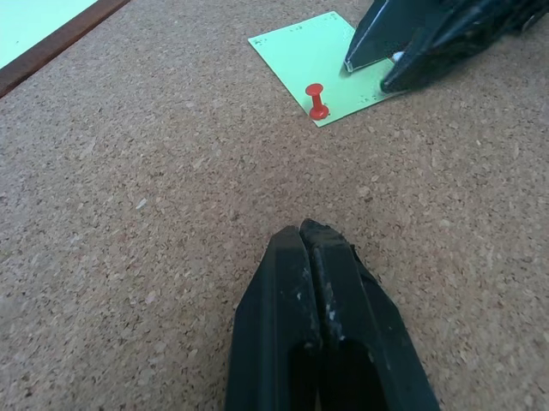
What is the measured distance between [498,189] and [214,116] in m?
0.11

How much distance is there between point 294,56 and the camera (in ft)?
0.53

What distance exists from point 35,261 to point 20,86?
111 mm

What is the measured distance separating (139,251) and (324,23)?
14.8cm

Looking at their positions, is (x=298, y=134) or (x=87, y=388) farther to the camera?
(x=298, y=134)

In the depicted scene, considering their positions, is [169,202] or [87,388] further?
[169,202]

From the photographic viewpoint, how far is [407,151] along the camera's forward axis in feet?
0.40

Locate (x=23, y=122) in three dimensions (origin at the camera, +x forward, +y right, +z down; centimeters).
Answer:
(15.2, -11.5, -4.0)

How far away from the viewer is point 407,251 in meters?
0.10

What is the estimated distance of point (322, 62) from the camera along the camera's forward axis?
0.512 ft

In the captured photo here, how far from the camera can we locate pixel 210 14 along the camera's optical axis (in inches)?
7.61

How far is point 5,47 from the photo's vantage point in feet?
0.62

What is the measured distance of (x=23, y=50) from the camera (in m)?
0.19

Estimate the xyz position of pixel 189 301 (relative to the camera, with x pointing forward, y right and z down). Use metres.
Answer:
(0.097, -0.025, 0.027)

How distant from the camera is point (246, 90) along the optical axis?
150mm

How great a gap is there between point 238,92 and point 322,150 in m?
0.05

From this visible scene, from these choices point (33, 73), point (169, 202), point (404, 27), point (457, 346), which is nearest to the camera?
point (457, 346)

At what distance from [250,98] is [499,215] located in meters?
0.10

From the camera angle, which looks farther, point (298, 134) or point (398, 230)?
point (298, 134)

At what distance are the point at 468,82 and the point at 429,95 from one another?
0.02m

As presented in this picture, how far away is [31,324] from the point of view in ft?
0.32

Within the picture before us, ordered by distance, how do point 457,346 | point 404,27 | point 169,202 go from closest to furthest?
point 457,346 < point 169,202 < point 404,27

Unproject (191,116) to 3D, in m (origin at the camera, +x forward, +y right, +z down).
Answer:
(0.143, -0.035, -0.039)
